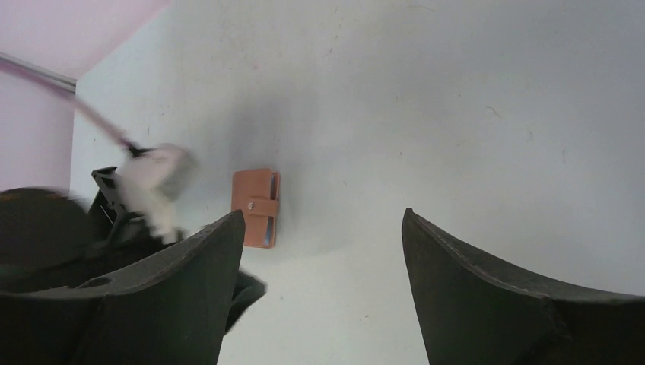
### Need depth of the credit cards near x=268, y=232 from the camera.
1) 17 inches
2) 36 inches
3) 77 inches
1

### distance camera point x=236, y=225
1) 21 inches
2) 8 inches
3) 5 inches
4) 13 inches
3

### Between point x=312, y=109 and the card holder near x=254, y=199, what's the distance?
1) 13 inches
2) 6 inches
2

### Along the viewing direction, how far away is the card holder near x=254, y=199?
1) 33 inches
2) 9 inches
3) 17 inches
3

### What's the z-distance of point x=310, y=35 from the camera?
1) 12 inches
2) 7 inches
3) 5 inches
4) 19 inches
4

